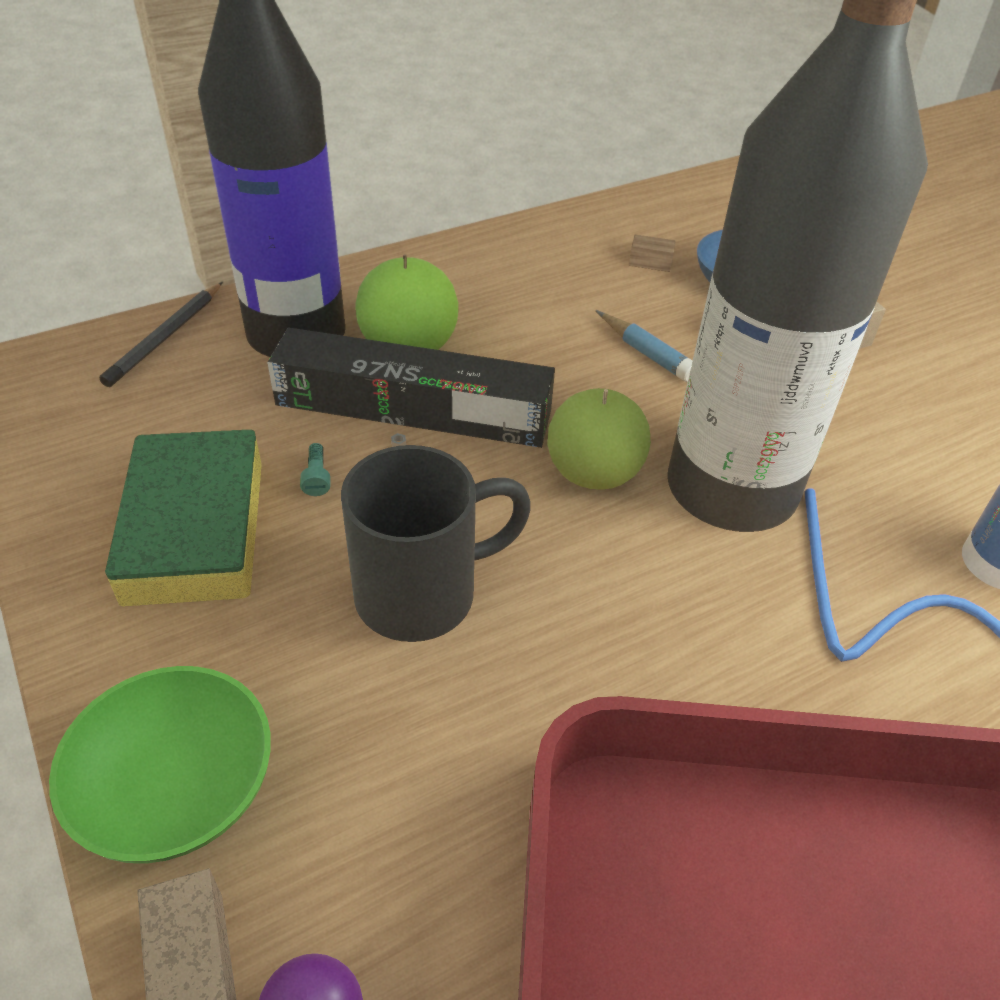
Operator: How much distance separates the camera from the pencil at pixel (157,336)?
Robot: 27.7 inches
Operator: What's the z-distance of the box at pixel (412,386) from the camera?
Robot: 24.8 inches
Operator: Report the depth value at the sponge at pixel (187,519).
Robot: 21.6 inches
